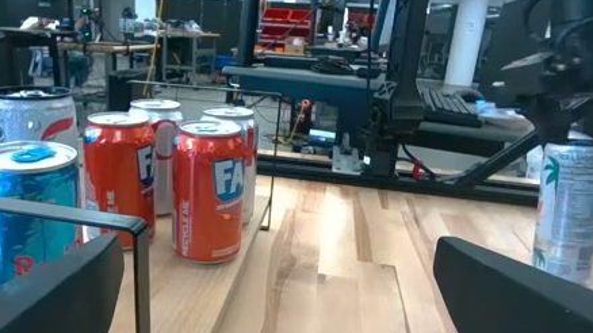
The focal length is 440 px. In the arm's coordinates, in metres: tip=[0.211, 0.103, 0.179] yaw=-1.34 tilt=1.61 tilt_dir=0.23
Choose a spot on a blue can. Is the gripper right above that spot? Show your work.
Blue can: at (25, 171)
Spot straight below the gripper: below the image
Error right in the image ~ -0.118 m
Error up in the image ~ 0.110 m
Image right, in the arm's axes = (cos(yaw), sin(yaw)) = (cos(-1.34), sin(-1.34)) = (0.229, -0.973)
Image up, in the arm's axes = (-sin(yaw), cos(yaw)) = (0.973, 0.229)
Move = error right * image right + error up * image up = -0.118 * (0.229, -0.973) + 0.110 * (0.973, 0.229) = (0.080, 0.140) m
Target = tip + move = (0.211, 0.103) + (0.080, 0.140) = (0.291, 0.243) m
Distance to move = sqrt(0.080**2 + 0.140**2) = 0.161 m
Lined up (within 0.02 m)? 0.161 >= 0.02, so no
